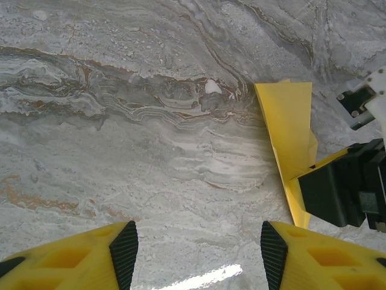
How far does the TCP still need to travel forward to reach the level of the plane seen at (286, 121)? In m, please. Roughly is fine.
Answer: Around 0.20 meters forward.
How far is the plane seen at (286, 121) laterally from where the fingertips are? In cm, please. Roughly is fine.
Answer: My estimate is 10 centimeters to the right.
